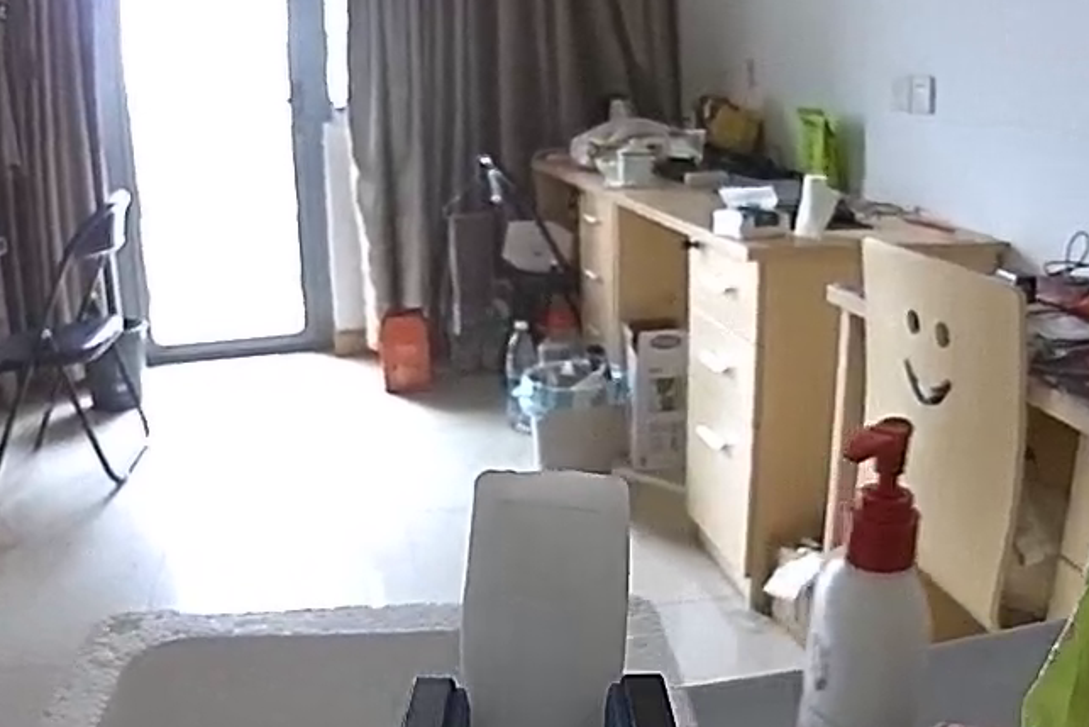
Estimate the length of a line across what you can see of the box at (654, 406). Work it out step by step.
Actual size ~ 37.7 cm
Endpoints: (654, 327), (654, 477)
Size in pixels = 477 - 327 = 150 px
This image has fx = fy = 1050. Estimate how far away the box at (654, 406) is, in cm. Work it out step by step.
Depth = focal length * actual size / size in pixels = 1050 * 37.7 / 150 = 263.9 cm
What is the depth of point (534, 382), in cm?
265.3
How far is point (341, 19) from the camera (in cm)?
349.2
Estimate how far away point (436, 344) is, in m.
3.572
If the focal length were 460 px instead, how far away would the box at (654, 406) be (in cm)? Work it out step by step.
Depth = focal length * actual size / size in pixels = 460 * 37.7 / 150 = 115.6 cm
